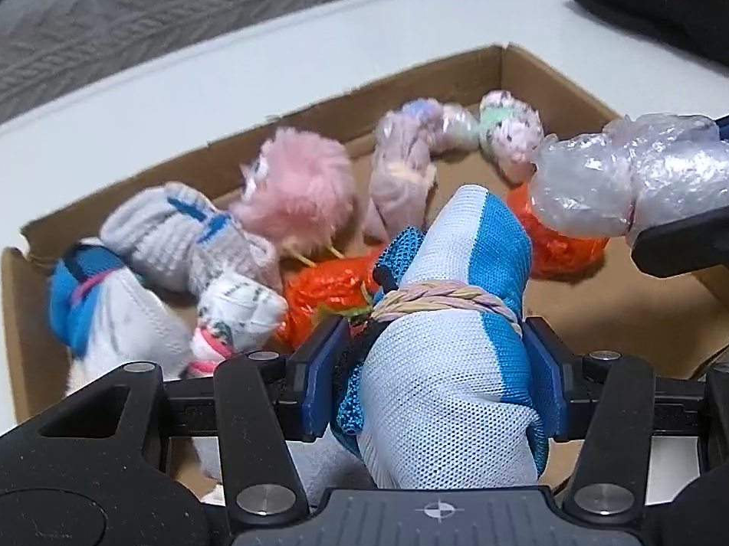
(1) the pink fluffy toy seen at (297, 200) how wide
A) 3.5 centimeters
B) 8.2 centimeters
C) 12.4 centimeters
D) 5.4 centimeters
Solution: D)
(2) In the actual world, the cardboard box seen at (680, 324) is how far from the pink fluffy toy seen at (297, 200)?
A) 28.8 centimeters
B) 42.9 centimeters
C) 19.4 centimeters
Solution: C)
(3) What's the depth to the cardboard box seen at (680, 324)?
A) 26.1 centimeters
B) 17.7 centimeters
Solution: A)
